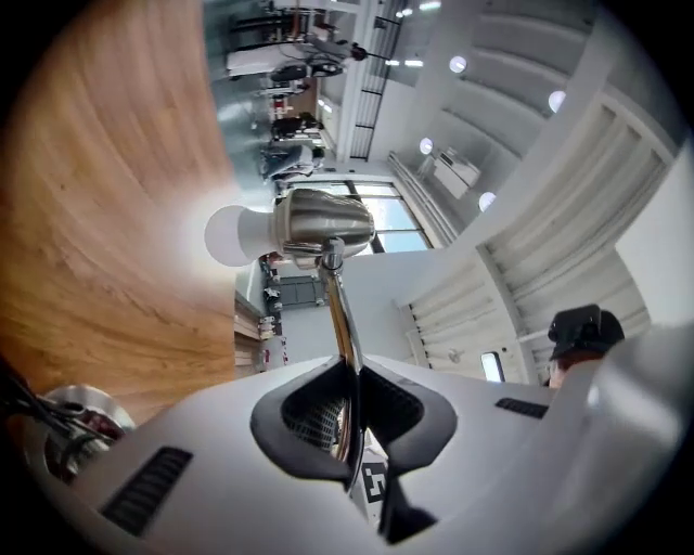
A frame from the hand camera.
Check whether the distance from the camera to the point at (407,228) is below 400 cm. No.
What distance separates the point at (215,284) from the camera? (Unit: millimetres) 395 mm.
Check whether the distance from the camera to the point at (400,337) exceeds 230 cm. Yes.
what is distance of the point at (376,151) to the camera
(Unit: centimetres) 568.7 cm.
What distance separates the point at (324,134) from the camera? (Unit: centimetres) 568.1 cm.
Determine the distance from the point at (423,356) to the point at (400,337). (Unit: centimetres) 55.2 cm.
